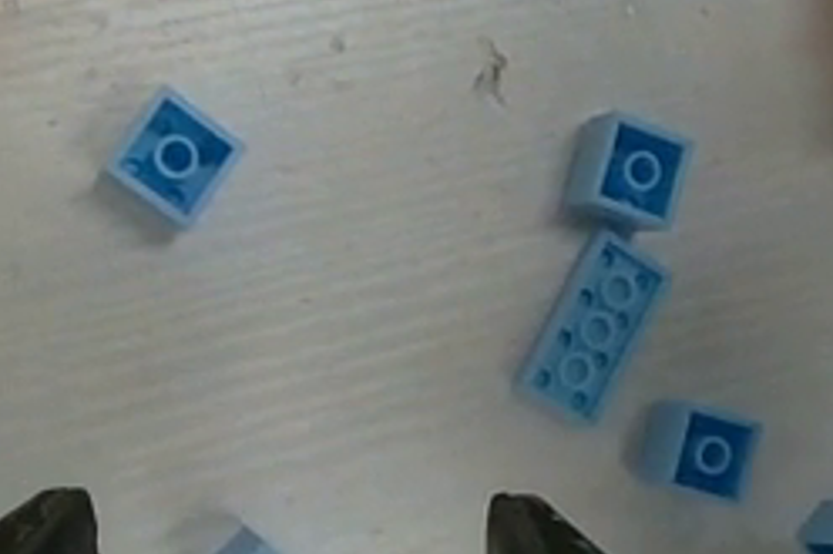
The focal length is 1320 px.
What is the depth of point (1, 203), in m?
0.202
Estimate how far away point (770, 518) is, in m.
0.243
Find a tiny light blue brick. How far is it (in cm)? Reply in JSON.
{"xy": [629, 166], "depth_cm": 21.8}
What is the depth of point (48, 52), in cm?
20.3
